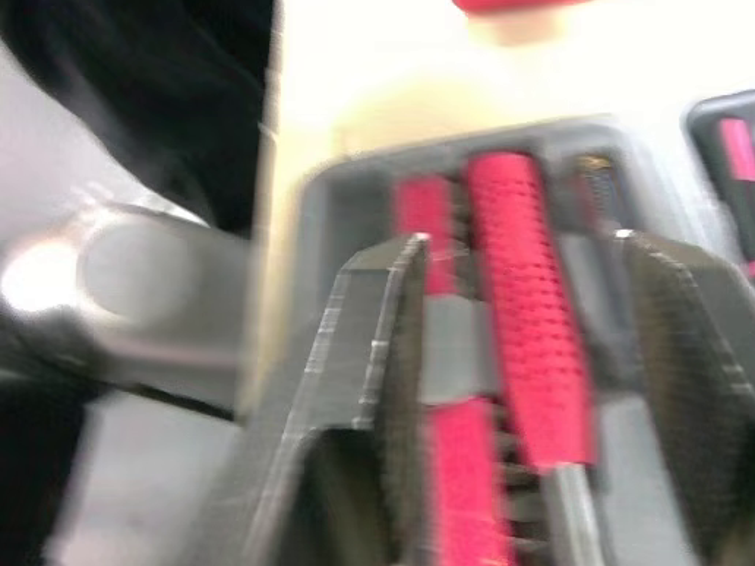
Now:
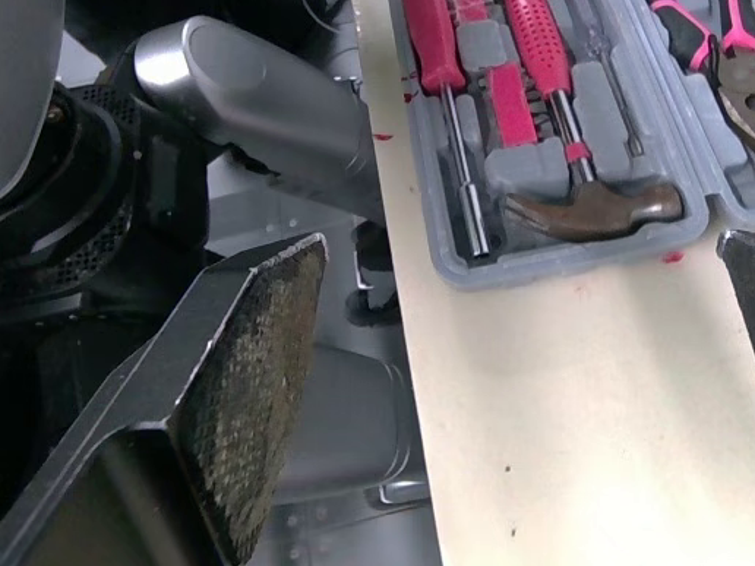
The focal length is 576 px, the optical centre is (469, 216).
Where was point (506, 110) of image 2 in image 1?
[457, 511]
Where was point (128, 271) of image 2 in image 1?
out of view
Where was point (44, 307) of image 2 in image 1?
out of view
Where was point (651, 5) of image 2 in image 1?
out of view
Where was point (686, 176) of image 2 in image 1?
out of view
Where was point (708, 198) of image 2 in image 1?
out of view
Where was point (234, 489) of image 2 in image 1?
on the gripper
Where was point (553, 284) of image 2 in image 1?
out of view
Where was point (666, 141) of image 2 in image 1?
out of view
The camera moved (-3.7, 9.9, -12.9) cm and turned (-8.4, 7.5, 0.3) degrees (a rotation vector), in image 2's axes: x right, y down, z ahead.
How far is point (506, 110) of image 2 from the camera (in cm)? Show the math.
Same point in image 1: (457, 511)
Lens distortion: small
Without the rotation = (457, 511) rotated by (8.4, -7.5, -0.3) degrees = (385, 414)
Parallax in y = 414 - 110 = 304 px
Pixels from centre = 414 - 216 = 198 px
Depth = (focal length * move down - pixels from centre * move ahead) / parallax = (576 * 9.9 - 198 * (-12.9)) / 304 = (5702.4 - (-2554.2)) / 304 = 8256.6 / 304 = 27.2 cm
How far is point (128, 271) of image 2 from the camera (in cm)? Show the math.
Same point in image 1: out of view, so can't triangulate
Estimated depth: about 29.6 cm
